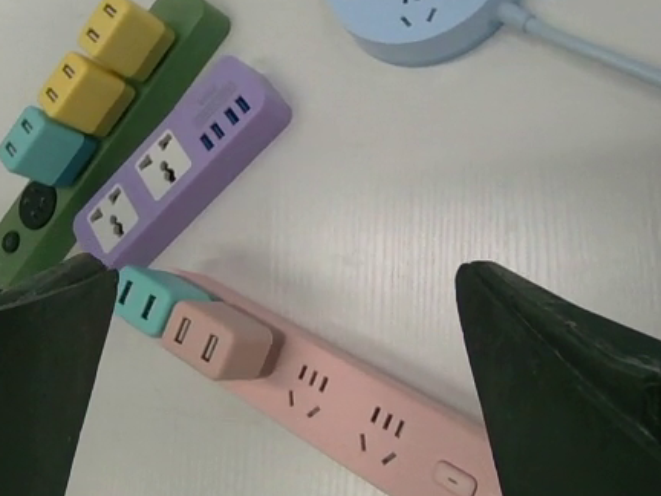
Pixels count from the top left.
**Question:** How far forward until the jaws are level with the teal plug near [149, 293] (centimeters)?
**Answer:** 7.1 cm

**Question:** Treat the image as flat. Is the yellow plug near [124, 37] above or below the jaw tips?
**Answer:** above

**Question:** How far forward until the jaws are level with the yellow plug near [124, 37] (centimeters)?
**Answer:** 21.6 cm

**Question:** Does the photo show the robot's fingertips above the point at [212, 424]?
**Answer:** yes

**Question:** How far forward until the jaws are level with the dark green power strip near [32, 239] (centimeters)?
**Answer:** 15.9 cm

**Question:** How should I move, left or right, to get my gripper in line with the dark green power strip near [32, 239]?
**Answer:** left

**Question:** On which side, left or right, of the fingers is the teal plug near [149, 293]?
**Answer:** left

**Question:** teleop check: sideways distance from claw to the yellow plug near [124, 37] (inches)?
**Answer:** left: 3.8 in

